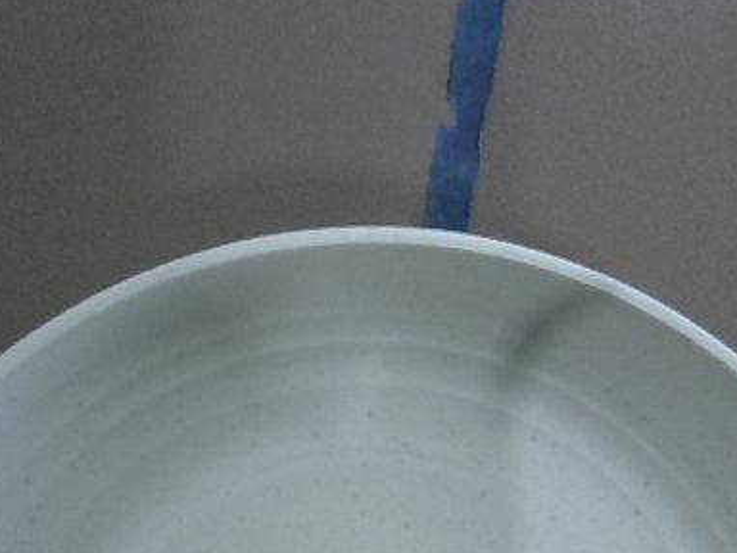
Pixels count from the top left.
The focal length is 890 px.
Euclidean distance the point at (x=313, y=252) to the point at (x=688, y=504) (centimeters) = 8.9
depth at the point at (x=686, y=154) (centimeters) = 19.0
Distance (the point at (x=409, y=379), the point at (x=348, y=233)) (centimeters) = 3.5
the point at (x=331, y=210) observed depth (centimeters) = 18.1
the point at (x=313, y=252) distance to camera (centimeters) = 15.6
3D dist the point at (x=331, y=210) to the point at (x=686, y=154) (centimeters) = 7.5
